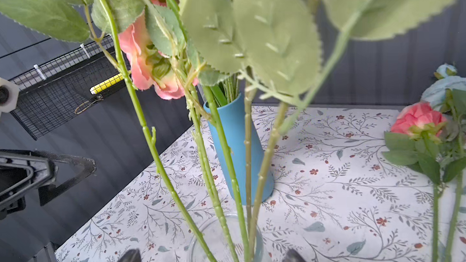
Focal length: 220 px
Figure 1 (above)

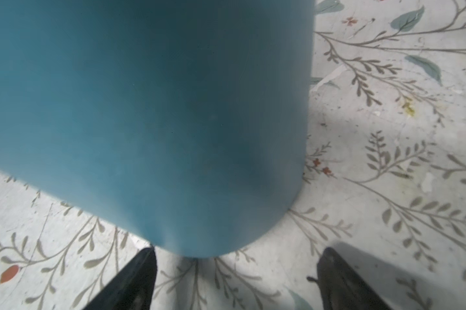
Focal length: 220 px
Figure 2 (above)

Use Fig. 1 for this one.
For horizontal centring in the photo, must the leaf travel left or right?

right

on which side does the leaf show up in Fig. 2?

right

